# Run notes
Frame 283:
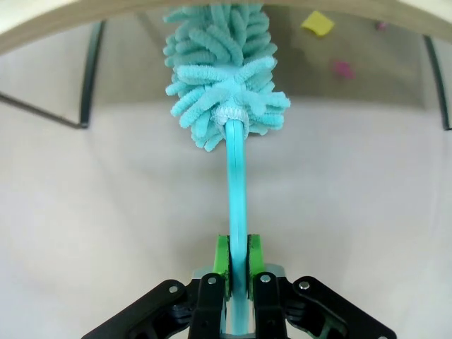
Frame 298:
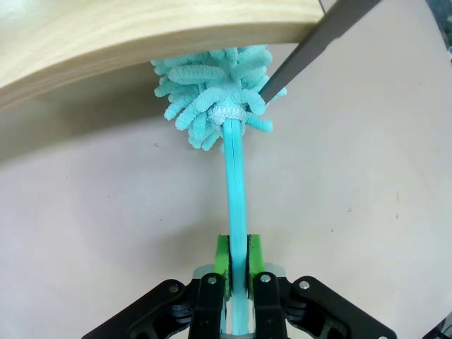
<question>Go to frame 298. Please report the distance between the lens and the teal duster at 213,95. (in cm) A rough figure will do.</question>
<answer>13</answer>
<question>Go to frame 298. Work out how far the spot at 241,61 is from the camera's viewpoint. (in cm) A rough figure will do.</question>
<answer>13</answer>
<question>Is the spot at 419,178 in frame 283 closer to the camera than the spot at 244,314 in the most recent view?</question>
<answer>no</answer>
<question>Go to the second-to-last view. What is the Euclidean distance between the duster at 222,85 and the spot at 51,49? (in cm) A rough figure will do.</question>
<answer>25</answer>
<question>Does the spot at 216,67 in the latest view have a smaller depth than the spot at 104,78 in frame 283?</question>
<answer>yes</answer>
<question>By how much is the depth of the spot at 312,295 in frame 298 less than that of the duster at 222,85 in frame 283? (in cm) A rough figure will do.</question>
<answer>5</answer>
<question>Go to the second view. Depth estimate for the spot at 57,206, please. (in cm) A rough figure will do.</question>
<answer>20</answer>
